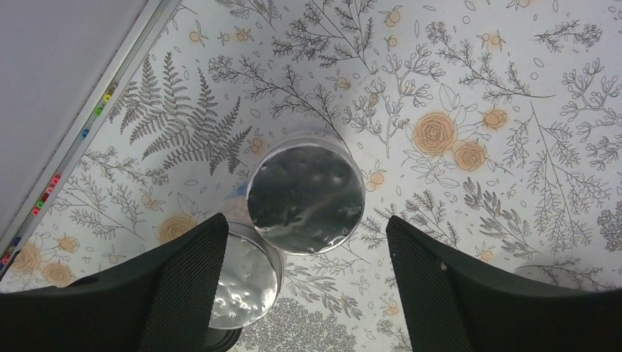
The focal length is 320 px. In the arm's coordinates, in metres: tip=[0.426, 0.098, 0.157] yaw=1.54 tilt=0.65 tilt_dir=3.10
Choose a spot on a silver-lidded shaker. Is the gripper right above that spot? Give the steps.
Silver-lidded shaker: pixel (306, 198)
Spot straight below the gripper: (307, 218)
Gap right in the image ≈ 0.000 m
Gap up in the image ≈ 0.011 m
Image right, in the arm's axes = (cos(yaw), sin(yaw)) = (cos(1.54), sin(1.54)) = (0.031, 1.000)
Image up, in the arm's axes = (-sin(yaw), cos(yaw)) = (-1.000, 0.031)
Move = gap right × image right + gap up × image up = 0.000 × (0.031, 1.000) + 0.011 × (-1.000, 0.031) = (-0.011, 0.000) m
New position = tip + move = (0.426, 0.098) + (-0.011, 0.000) = (0.415, 0.098) m
Length of the move = √((-0.011)² + 0.000²) = 0.011 m
Lined up (within 0.02 m)? 0.011 < 0.02, so yes
